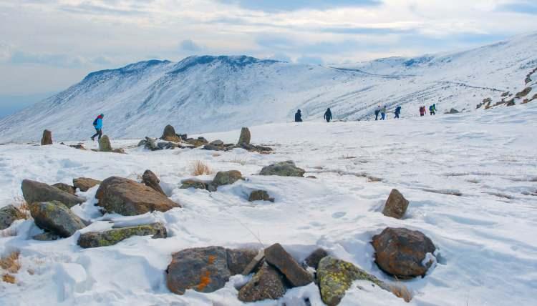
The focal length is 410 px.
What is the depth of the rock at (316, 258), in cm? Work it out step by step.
Edge pixels: (323, 248), (308, 266)
Real span ≈ 30.7 cm
Span in pixels = √((323 − 308)² + (266 − 248)²) = 23 px
Distance from the camera = focal length × real span ÷ span in pixels = 410 × 30.7 ÷ 23 = 547.3 cm
